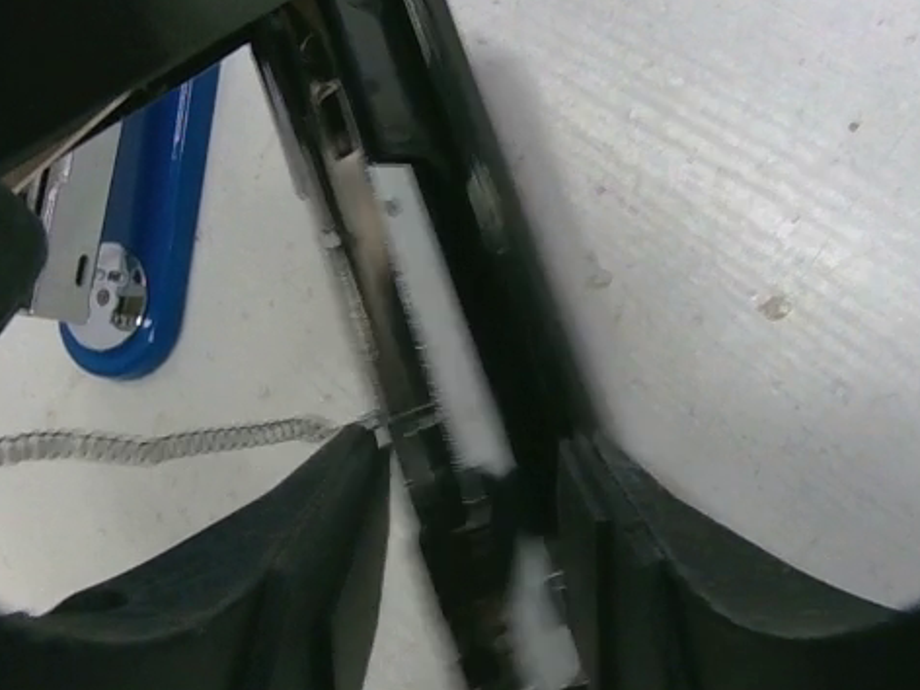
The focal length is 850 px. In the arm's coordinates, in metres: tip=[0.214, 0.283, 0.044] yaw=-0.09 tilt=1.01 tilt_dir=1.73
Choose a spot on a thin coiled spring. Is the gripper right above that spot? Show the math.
Thin coiled spring: at (100, 449)
Spot straight below the gripper: (473, 443)
Gap right in the picture ~ -0.126 m
Gap up in the picture ~ -0.003 m
Picture right, in the arm's axes = (cos(yaw), sin(yaw)) = (cos(-0.09), sin(-0.09)) = (0.996, -0.090)
Picture up, in the arm's axes = (-sin(yaw), cos(yaw)) = (0.090, 0.996)
Move = gap right * picture right + gap up * picture up = -0.126 * (0.996, -0.090) + (-0.003) * (0.090, 0.996) = (-0.126, 0.008) m
Target = tip + move = (0.214, 0.283) + (-0.126, 0.008) = (0.088, 0.291) m
Distance to move = sqrt((-0.126)**2 + 0.008**2) = 0.126 m
Lined up (within 0.02 m)? 0.126 >= 0.02, so no
